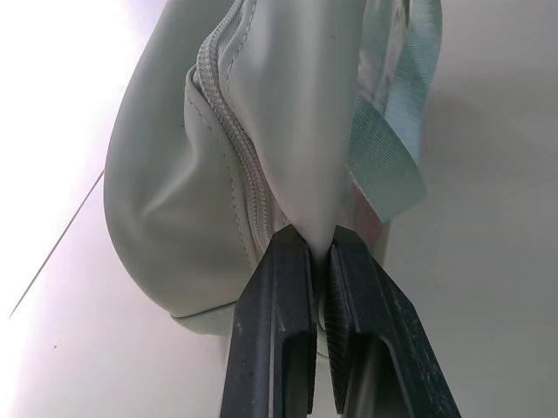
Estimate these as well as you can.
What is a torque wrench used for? It is used to tighten bolts or nuts to a specific torque.
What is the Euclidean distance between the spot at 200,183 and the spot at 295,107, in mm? 37 millimetres
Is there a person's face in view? No, there is no face in view.
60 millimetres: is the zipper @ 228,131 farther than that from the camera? Yes
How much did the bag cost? I can't tell the bag's price from the photo.
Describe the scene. A dark two-fingered gripper is pinching the side of a pale green bag with a zipper and matching straps. The bag is in front of a plain, light-coloured surface. Bright light washes out the left side of the view.
